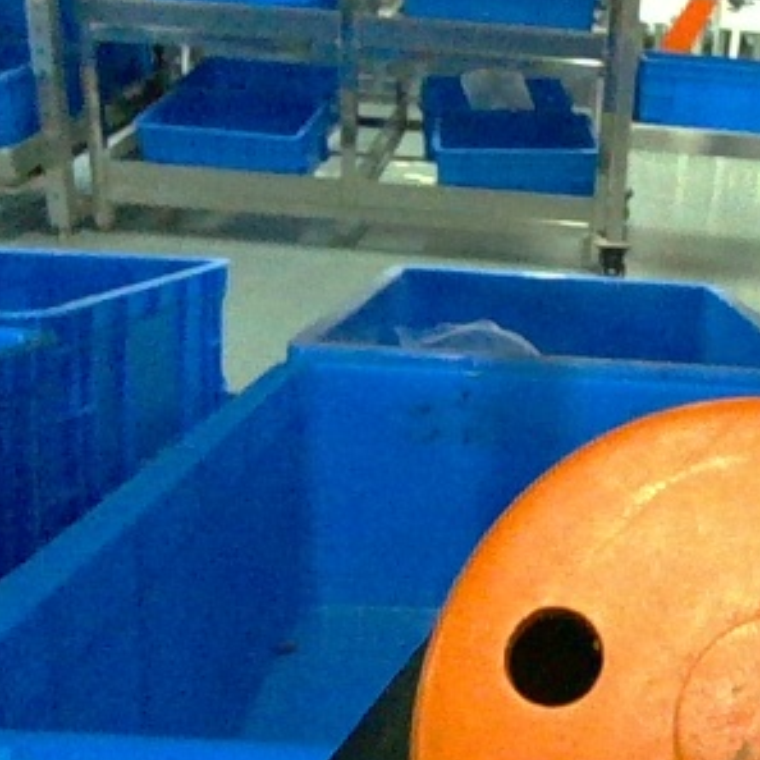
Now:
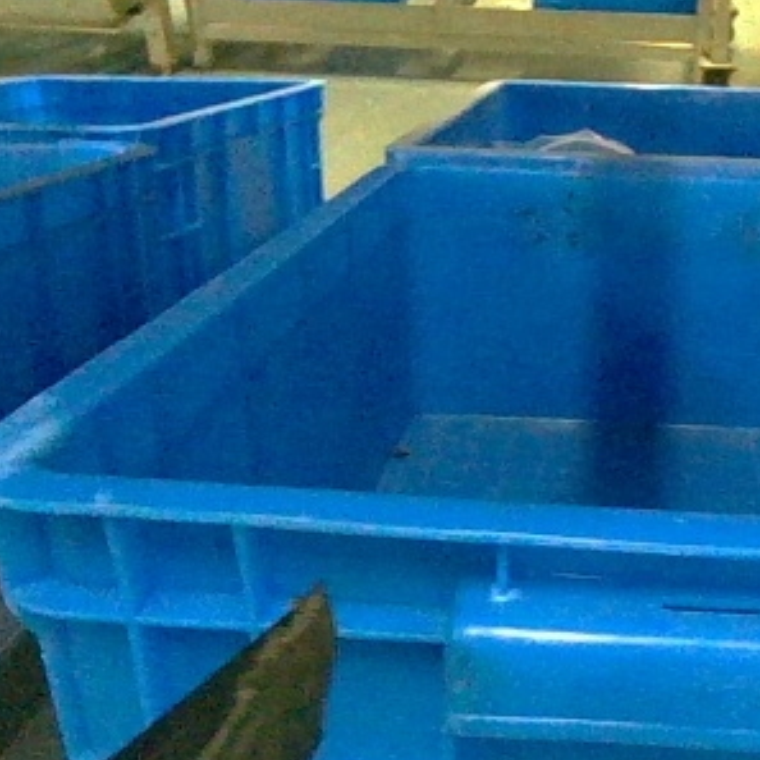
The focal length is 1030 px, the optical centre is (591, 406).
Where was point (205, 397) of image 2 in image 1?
[99, 619]
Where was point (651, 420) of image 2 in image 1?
hidden
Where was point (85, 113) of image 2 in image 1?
out of view
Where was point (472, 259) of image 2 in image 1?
[369, 452]
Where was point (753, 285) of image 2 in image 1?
hidden
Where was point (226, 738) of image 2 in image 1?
on the gripper
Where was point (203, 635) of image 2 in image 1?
out of view
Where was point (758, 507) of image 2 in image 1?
hidden
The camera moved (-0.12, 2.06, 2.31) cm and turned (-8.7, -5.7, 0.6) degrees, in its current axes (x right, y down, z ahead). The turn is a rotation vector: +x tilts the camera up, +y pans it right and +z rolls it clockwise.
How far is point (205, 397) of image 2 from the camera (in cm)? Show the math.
In image 1: (99, 619)
Lens distortion: small
With the camera's turn undone = (99, 619) rotated by (8.7, 5.7, -0.6) degrees = (229, 459)
Parallax in y = 459 - 397 = 62 px
Pixels from centre = 459 - 406 = 53 px
Depth = (focal length · move down - pixels from centre · move ahead) / parallax = (1030 · 2.06 - 53 · 2.31) / 62 = (2121.8 - 122.43) / 62 = 1999.37 / 62 = 32.2 cm
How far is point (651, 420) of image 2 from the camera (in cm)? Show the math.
In image 1: hidden, so can't triangulate
Depth by eye ≈ 63.4 cm
